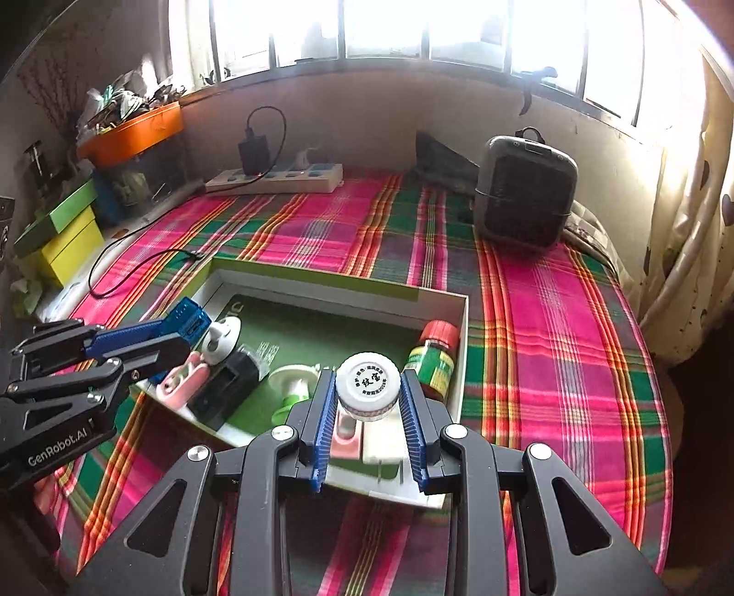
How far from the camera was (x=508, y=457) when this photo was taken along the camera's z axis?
0.223ft

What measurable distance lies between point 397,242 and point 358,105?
291 mm

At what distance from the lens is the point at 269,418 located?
178mm

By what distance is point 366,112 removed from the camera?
1.315ft

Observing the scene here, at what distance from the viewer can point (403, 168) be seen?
18.29 inches

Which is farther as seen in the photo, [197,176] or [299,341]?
[197,176]

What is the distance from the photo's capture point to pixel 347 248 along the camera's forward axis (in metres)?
0.31

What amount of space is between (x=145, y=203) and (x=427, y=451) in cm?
66.9

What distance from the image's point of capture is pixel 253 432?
0.556ft

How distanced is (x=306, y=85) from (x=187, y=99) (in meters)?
0.30

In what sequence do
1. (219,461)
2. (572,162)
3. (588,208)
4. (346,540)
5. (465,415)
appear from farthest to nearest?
(588,208) > (572,162) > (465,415) > (346,540) > (219,461)

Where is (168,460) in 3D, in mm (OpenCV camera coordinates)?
(-146, 113, 149)

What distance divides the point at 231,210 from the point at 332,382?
0.40 m

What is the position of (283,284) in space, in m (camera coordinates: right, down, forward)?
(-0.073, -0.022, 0.245)

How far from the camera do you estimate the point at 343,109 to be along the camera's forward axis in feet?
1.32

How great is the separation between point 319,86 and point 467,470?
1.793ft

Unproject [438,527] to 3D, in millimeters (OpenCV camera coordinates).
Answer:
(44, 131, 128)

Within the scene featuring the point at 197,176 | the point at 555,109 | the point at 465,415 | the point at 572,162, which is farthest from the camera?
the point at 197,176

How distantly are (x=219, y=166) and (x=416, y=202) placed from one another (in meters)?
0.46

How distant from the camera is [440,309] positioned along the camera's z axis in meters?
0.21

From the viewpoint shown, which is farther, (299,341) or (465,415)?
(299,341)

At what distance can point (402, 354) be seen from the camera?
21.0cm

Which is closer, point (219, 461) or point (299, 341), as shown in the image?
point (219, 461)
